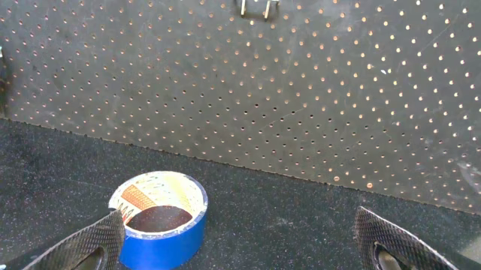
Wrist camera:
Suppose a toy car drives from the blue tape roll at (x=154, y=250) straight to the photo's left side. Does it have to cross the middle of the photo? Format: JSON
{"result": "no"}

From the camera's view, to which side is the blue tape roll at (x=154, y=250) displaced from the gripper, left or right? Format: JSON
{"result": "left"}

